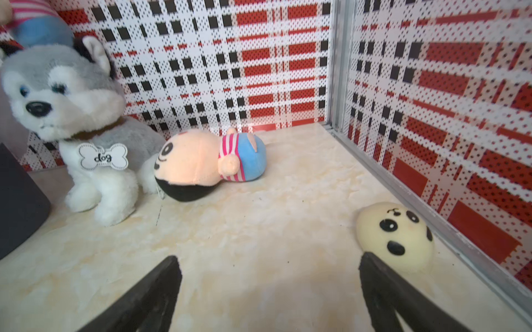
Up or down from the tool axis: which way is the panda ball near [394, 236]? down
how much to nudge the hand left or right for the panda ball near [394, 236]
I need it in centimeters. right by 12.4
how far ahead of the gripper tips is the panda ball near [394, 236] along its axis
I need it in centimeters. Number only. 7.4
